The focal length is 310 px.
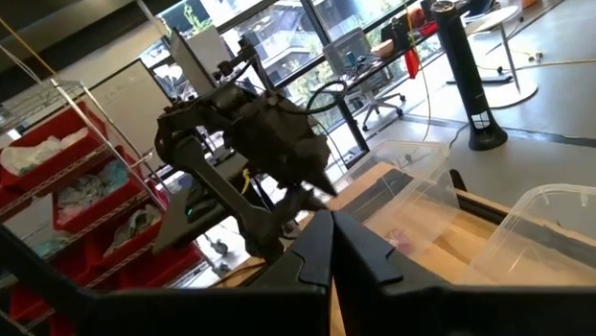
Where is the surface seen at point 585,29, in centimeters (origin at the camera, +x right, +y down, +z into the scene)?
(262.2, -126.1, 277.1)

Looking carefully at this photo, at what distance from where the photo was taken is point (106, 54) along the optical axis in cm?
323.4

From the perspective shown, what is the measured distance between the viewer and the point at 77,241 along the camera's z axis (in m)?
2.20

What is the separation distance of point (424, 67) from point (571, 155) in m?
2.34

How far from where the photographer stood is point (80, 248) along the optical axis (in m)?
2.30

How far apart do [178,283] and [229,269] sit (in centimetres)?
41.8

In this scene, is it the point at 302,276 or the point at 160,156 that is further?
the point at 160,156

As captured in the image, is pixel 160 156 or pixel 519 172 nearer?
pixel 160 156

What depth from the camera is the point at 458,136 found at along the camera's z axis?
8.063ft

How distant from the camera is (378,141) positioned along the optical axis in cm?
312.4

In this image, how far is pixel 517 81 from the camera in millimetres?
2657

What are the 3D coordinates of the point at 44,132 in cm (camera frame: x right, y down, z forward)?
(-177.5, -25.1, 220.7)

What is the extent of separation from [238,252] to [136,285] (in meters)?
0.77

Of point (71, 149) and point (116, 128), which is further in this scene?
point (116, 128)

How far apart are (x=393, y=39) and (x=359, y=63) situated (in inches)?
12.72

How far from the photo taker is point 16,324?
6.964 ft

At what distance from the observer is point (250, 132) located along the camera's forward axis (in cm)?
44.3

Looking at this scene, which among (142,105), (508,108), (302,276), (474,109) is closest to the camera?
(302,276)

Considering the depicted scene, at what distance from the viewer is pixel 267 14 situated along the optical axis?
354.3 cm

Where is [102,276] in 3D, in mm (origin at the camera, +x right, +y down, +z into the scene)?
(-1375, 757, 2199)

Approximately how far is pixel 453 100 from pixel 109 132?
118.84 inches

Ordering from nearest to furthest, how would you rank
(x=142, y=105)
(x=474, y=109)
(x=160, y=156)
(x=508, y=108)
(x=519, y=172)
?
(x=160, y=156), (x=519, y=172), (x=474, y=109), (x=508, y=108), (x=142, y=105)

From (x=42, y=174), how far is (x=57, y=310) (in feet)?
6.06
